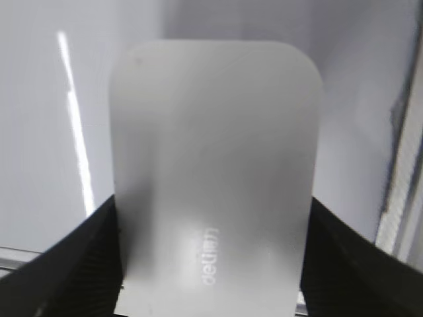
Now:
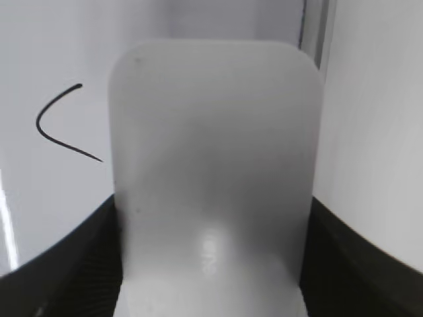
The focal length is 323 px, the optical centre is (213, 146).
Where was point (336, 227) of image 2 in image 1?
on the gripper
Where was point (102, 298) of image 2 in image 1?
on the gripper
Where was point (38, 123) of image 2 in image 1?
out of view
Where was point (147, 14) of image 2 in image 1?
out of view
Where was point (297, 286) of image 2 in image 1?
moved
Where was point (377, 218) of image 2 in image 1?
out of view
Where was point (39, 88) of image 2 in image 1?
out of view
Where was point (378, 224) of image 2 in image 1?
out of view
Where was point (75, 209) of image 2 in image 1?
[150, 16]
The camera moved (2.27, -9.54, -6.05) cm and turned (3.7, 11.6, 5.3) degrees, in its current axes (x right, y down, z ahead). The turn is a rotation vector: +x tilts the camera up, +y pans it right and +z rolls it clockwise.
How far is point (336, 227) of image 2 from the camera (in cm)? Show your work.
Match in image 1: it moves with the camera, so can't triangulate
Estimated depth ≈ 9.2 cm
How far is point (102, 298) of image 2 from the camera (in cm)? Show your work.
Match in image 1: it moves with the camera, so can't triangulate
Estimated depth ≈ 8.8 cm
